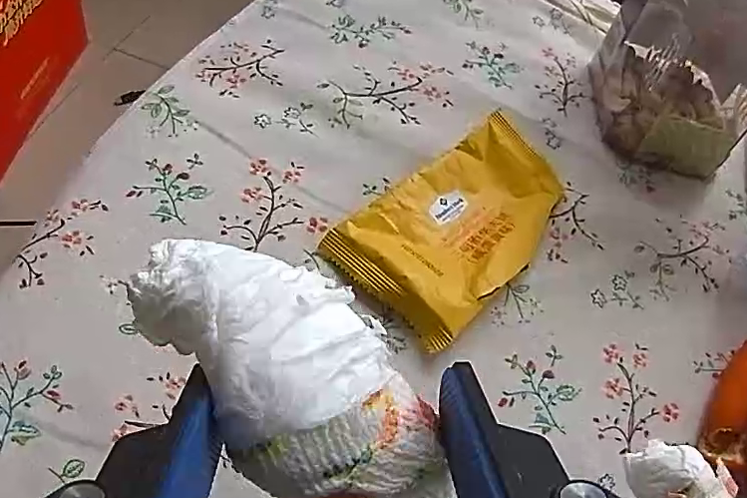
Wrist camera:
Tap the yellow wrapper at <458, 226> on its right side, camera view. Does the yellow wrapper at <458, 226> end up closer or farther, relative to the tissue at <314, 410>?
closer

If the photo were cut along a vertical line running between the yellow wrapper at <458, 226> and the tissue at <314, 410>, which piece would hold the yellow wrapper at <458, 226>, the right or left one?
right

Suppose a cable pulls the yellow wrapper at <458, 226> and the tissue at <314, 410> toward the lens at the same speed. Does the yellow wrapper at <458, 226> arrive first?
no

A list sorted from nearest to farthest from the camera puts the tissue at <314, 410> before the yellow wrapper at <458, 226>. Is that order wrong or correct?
correct

